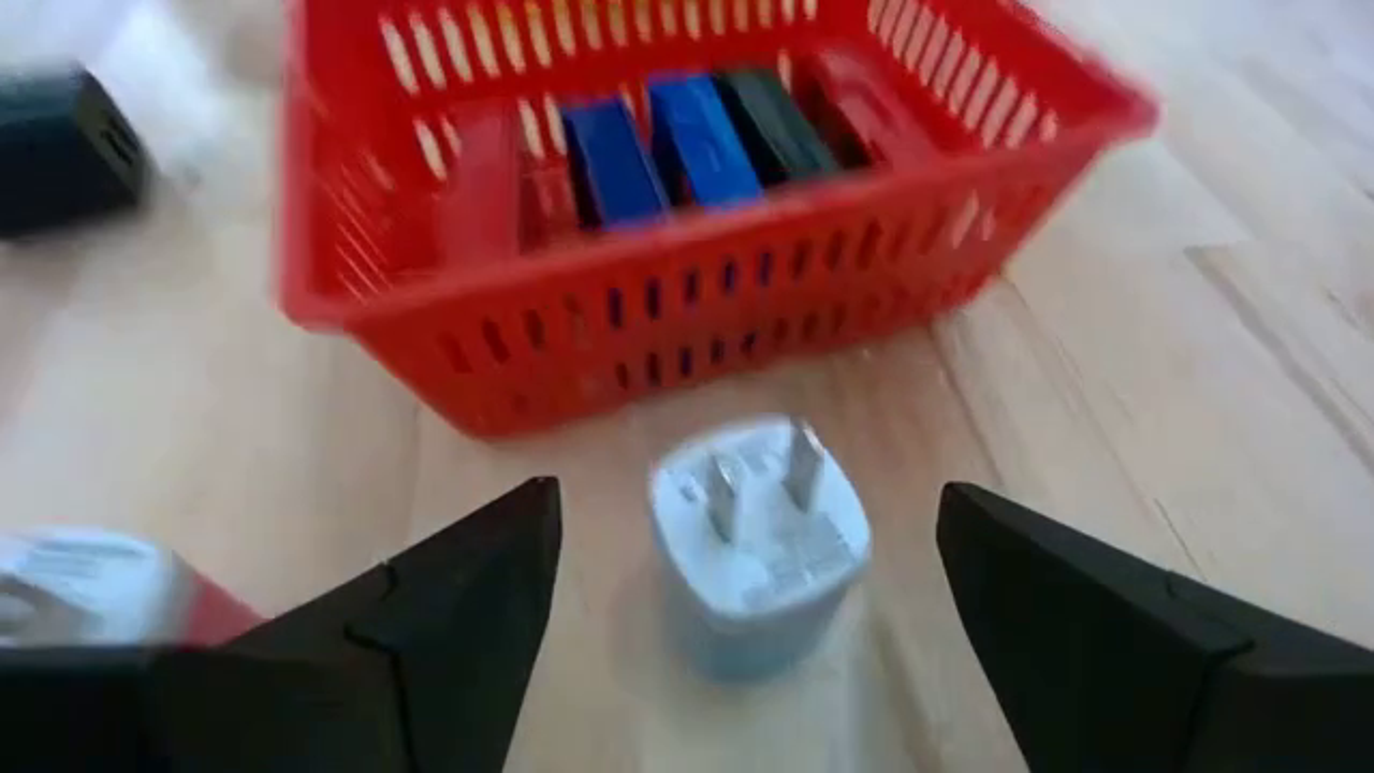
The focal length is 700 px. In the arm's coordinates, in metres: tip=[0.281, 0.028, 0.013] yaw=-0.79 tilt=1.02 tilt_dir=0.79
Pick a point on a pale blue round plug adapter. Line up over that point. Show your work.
Pale blue round plug adapter: pixel (754, 535)
Spot straight below the gripper: (753, 509)
Gap right in the image ≈ -0.001 m
Gap up in the image ≈ -0.006 m
Image right, in the arm's axes = (cos(yaw), sin(yaw)) = (cos(-0.79), sin(-0.79)) = (0.704, -0.710)
Image up, in the arm's axes = (-sin(yaw), cos(yaw)) = (0.710, 0.704)
Move = gap right * image right + gap up * image up = -0.001 * (0.704, -0.710) + (-0.006) * (0.710, 0.704) = (-0.005, -0.004) m
Target = tip + move = (0.281, 0.028) + (-0.005, -0.004) = (0.276, 0.024) m
Distance to move = sqrt((-0.005)^2 + (-0.004)^2) = 0.006 m
Lined up to begin with (within 0.02 m)? 0.006 < 0.02, so yes
